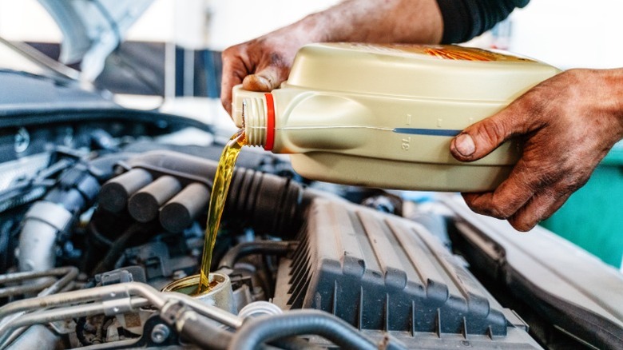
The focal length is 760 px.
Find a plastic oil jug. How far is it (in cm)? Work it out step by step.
Position in the image: (388, 113)
Opposite edges: (235, 120), (558, 72)
Apparent size = sqrt((558 - 235)^2 + (120 - 72)^2) = 327 px
Actual size: about 29.0 cm
Distance = focal length * actual size / apparent size = 760 * 29.0 / 327 = 67.4 cm
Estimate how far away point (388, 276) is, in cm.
64.9
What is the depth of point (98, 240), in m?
0.845
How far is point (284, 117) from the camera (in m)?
0.643
